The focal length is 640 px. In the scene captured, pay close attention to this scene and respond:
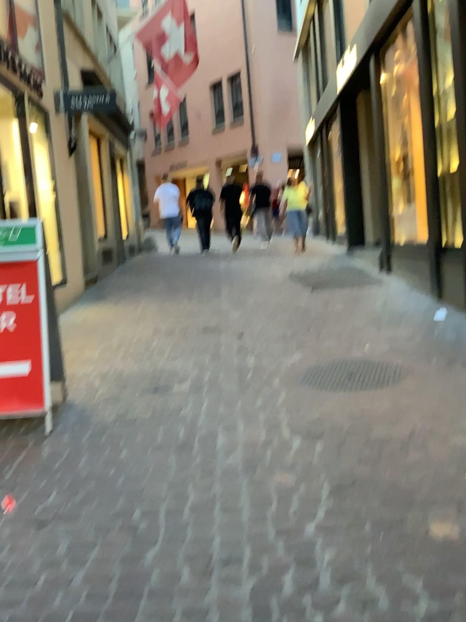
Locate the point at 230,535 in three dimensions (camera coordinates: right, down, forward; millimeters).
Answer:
(-10, 849, 2475)

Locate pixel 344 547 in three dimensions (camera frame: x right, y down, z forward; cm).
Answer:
(39, 83, 231)

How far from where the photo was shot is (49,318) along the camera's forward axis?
12.9 ft

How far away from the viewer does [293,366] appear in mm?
4802

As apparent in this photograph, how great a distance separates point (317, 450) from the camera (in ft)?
10.5

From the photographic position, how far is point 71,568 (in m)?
2.29

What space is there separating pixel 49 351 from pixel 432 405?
230 cm

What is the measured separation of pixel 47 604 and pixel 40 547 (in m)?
0.37

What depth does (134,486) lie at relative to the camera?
116 inches

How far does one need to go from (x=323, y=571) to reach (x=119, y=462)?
1.37 meters

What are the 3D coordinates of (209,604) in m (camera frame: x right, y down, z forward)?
(-0.07, 0.92, 2.06)

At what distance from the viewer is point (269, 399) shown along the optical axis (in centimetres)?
410

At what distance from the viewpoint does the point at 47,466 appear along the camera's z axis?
3217 millimetres

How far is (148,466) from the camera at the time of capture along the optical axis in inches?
125

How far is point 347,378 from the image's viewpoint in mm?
4371

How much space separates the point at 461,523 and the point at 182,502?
112 cm
